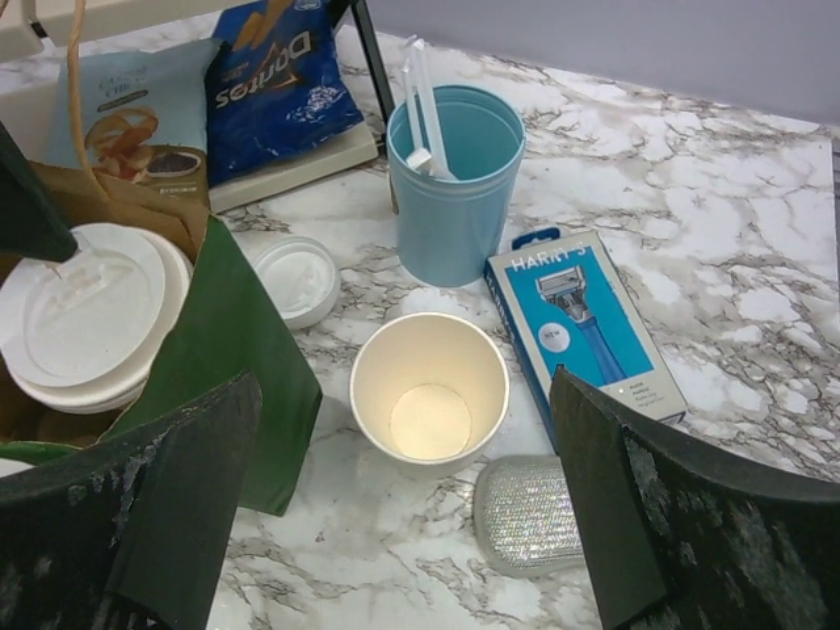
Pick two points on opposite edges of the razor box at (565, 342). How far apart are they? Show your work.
Real size ≈ 11.8 cm
Endpoints: (520, 361), (638, 314)
Apparent size = √((638 − 520)² + (361 − 314)²) = 127 px
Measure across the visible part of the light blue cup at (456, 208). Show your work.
Real size ≈ 17.9 cm
Endpoints: (456, 85), (456, 285)
Apparent size = 285 − 85 = 200 px
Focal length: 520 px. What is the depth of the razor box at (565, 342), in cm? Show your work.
Depth = focal length × real size / apparent size = 520 × 11.8 / 127 = 48.3 cm
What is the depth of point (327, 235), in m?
0.54
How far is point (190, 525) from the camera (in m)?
0.11
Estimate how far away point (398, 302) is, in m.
0.51
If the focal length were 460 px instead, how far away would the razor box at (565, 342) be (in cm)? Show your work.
Depth = focal length × real size / apparent size = 460 × 11.8 / 127 = 42.7 cm
